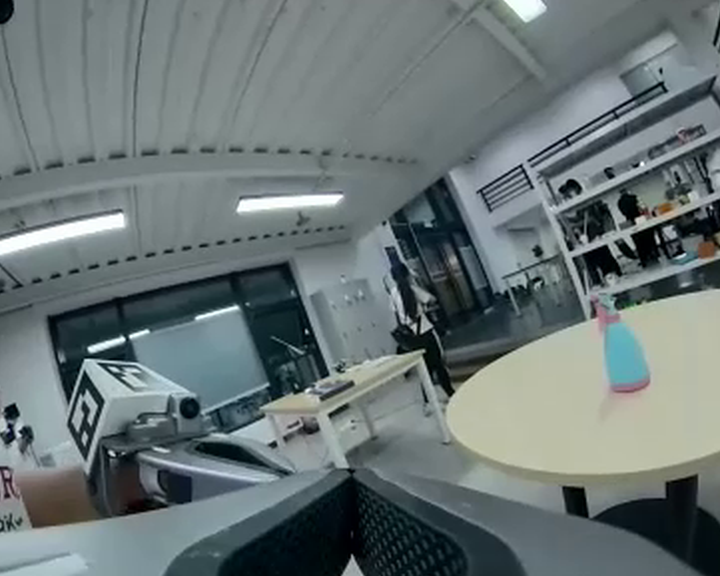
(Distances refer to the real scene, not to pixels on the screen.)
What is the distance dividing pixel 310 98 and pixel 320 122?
31.6 cm

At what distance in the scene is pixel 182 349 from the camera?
355.6 centimetres

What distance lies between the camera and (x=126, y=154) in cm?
181.3

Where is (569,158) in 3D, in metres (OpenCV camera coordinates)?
(1.890, -1.212, 2.366)

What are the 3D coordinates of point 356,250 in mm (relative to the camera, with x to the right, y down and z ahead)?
(-70, -675, 5359)

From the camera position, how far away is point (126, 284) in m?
3.211

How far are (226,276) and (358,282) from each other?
77.64 inches

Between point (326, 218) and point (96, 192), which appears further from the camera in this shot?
point (326, 218)

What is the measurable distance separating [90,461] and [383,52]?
103.18 inches

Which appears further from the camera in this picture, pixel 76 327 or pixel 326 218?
pixel 326 218

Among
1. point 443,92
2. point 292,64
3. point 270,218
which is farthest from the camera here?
point 270,218

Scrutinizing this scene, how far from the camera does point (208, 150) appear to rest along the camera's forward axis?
2.219 metres

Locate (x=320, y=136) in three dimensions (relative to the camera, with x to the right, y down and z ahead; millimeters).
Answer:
(-362, -1414, 2672)

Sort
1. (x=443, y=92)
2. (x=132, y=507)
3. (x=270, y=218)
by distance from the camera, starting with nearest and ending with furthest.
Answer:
(x=132, y=507) < (x=443, y=92) < (x=270, y=218)

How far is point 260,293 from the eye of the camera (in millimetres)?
4429

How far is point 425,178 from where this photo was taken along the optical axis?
3855 millimetres

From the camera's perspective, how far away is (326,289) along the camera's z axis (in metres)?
4.242

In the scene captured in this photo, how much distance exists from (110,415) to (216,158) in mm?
2610

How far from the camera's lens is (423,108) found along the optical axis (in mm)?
2761

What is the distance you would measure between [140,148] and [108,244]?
1449mm

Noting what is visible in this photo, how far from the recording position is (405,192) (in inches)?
164.45

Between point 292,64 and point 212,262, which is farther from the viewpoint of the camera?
point 212,262

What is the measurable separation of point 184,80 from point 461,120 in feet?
9.235
